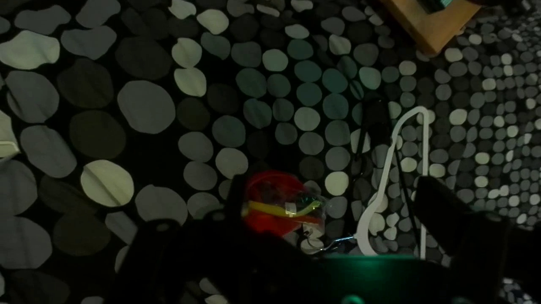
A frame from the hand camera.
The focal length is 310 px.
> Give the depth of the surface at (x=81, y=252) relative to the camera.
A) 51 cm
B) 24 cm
A)
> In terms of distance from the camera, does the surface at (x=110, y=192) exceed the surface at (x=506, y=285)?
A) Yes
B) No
B)
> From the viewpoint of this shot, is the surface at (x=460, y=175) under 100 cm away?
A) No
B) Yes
B)
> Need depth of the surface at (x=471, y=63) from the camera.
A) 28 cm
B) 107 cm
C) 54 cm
C)
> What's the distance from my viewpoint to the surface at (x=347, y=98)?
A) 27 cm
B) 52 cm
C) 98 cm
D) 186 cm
B)
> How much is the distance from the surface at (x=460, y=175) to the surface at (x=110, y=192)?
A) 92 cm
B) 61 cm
B)
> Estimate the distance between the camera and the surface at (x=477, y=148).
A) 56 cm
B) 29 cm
A)
